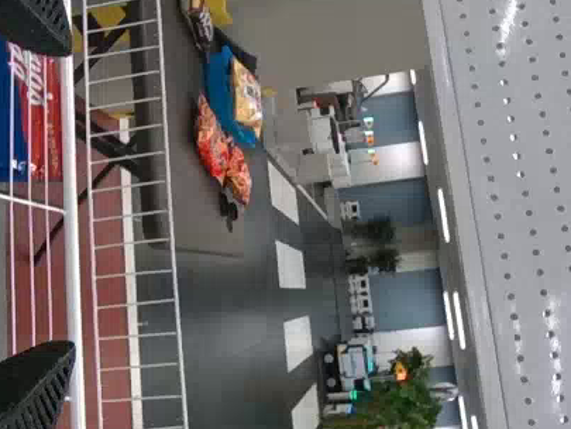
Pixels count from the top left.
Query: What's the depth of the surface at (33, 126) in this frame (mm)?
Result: 503 mm
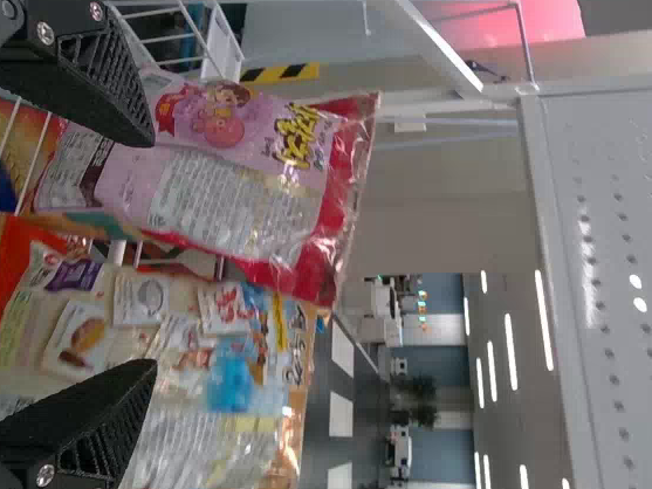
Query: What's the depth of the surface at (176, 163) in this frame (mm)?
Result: 294 mm
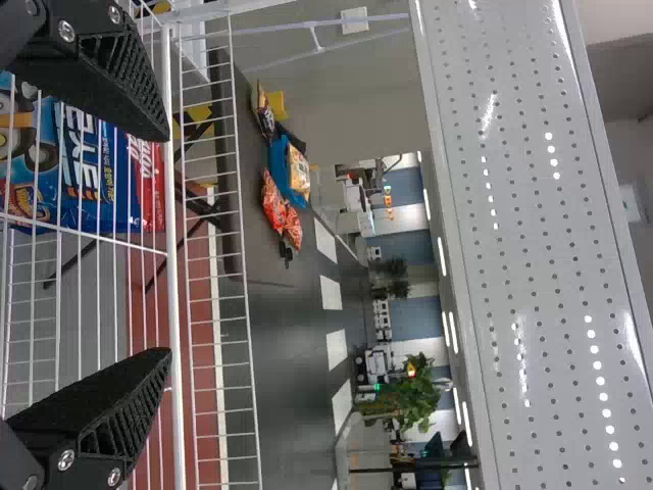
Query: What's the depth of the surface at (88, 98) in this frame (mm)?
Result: 124 mm
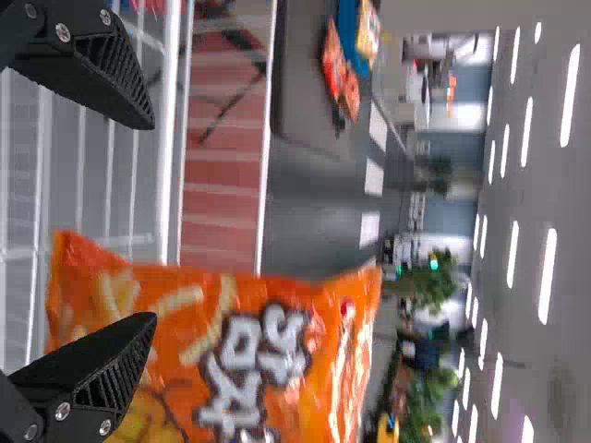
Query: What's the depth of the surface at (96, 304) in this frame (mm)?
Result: 225 mm
